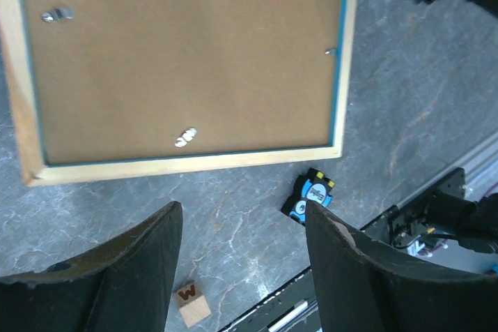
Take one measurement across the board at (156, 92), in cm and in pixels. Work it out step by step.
True size ≈ 34.0 cm
Endpoints: (9, 92), (347, 92)
Size in the image = 347 - 9 = 338 px
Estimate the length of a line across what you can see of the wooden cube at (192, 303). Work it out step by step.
True size ≈ 3.0 cm
Endpoints: (179, 311), (205, 297)
Size in the image = √((205 - 179)² + (311 - 297)²) = 30 px
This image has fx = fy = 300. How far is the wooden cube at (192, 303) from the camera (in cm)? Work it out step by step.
Depth = focal length · true size / size in the image = 300 · 3.0 / 30 = 30.0 cm
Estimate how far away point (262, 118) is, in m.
0.33
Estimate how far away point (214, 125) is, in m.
0.31
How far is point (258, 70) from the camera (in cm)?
31.6
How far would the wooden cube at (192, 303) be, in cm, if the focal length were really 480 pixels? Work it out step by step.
Depth = focal length · true size / size in the image = 480 · 3.0 / 30 = 48.0 cm
